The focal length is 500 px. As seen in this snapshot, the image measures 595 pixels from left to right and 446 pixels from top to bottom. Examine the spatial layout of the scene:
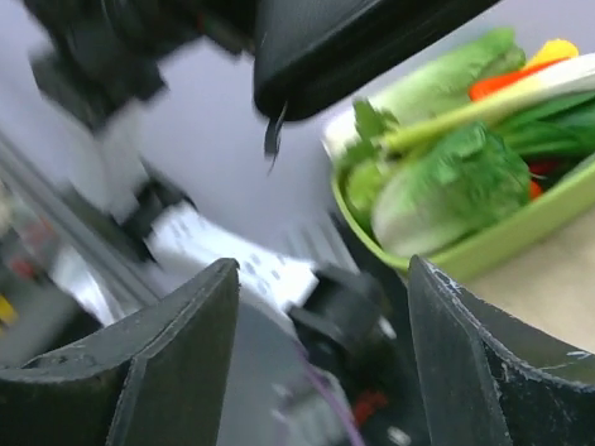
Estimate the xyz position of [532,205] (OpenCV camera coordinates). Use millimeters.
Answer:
(246, -19, 505)

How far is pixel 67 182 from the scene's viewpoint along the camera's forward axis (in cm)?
55.1

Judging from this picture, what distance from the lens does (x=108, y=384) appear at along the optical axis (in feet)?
0.21

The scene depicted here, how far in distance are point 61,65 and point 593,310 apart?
507 millimetres

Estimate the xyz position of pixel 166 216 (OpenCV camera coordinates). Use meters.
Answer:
(-0.143, -0.007, 0.552)

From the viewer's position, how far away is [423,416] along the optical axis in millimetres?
478

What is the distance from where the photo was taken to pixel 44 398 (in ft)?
0.16

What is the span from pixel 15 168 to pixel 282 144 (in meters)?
0.33

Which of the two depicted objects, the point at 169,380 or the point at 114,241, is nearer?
the point at 169,380

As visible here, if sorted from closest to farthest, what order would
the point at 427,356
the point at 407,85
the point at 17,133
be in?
the point at 427,356 < the point at 17,133 < the point at 407,85

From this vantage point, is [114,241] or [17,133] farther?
[17,133]

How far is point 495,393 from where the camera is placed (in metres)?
0.07

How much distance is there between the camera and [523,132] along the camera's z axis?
1.820ft

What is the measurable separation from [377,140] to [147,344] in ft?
1.74

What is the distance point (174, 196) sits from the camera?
1.856ft

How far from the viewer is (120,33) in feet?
0.93

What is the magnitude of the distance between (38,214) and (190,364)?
0.62 meters

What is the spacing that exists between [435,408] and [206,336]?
0.175ft

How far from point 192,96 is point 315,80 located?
1.721 ft

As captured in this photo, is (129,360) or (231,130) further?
(231,130)

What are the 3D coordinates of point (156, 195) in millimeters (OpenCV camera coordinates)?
(-159, -32, 570)

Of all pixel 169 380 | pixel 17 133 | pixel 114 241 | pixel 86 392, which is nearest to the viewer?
pixel 86 392

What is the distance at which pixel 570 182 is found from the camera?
1.647ft
